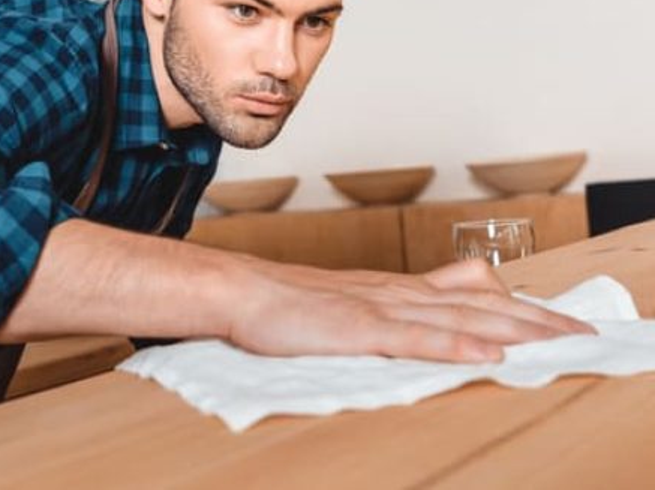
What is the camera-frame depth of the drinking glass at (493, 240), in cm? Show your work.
Edge pixels: (453, 247), (534, 239)
Physical span across the view ≈ 7.8 cm
Apparent span = sqrt((534 - 453)^2 + (247 - 239)^2) = 81 px
Focal length ≈ 1170 px
Depth = focal length * physical span / apparent span = 1170 * 7.8 / 81 = 112.7 cm
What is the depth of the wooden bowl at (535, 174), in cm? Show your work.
Edge pixels: (468, 173), (588, 160)
Physical span across the view ≈ 29.7 cm
Apparent span = sqrt((588 - 468)^2 + (173 - 160)^2) = 121 px
Depth = focal length * physical span / apparent span = 1170 * 29.7 / 121 = 287.2 cm
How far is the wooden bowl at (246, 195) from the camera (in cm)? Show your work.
Edge pixels: (204, 199), (295, 192)
Physical span across the view ≈ 25.8 cm
Apparent span = sqrt((295 - 204)^2 + (199 - 192)^2) = 91 px
Depth = focal length * physical span / apparent span = 1170 * 25.8 / 91 = 331.7 cm
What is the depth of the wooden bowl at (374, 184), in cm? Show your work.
Edge pixels: (327, 182), (435, 173)
Physical span across the view ≈ 28.8 cm
Apparent span = sqrt((435 - 327)^2 + (182 - 173)^2) = 108 px
Depth = focal length * physical span / apparent span = 1170 * 28.8 / 108 = 312.0 cm
